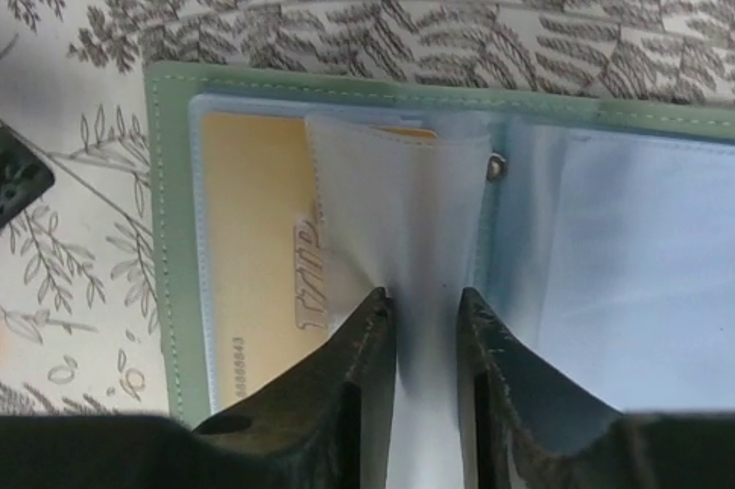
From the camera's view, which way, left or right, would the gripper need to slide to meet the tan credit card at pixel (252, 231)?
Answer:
left
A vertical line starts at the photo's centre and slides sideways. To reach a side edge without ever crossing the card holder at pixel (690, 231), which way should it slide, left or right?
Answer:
left
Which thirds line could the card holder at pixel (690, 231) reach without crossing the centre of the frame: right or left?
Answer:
right
